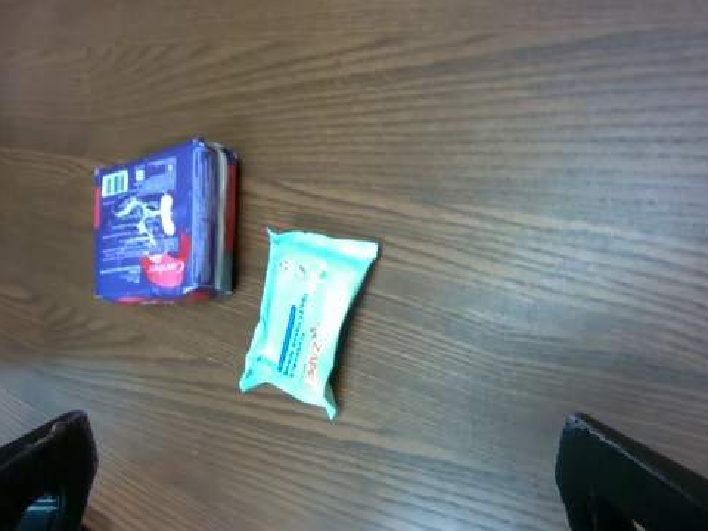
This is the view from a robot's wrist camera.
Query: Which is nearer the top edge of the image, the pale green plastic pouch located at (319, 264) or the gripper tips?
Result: The pale green plastic pouch located at (319, 264).
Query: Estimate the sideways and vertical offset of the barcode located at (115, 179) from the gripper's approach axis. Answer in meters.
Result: Left 0.180m, down 0.033m.
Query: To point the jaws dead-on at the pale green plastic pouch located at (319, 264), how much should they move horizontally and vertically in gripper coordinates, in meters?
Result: Left 0.004m, down 0.073m.
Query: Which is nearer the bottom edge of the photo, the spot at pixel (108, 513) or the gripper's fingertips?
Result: The spot at pixel (108, 513).
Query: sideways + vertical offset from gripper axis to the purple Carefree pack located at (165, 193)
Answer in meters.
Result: Left 0.126m, down 0.036m.
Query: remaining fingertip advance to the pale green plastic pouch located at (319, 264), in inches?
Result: 9.5in.
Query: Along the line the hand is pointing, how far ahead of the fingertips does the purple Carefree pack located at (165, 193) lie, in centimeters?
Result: 29.4cm.
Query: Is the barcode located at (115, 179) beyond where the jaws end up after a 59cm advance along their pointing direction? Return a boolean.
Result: False
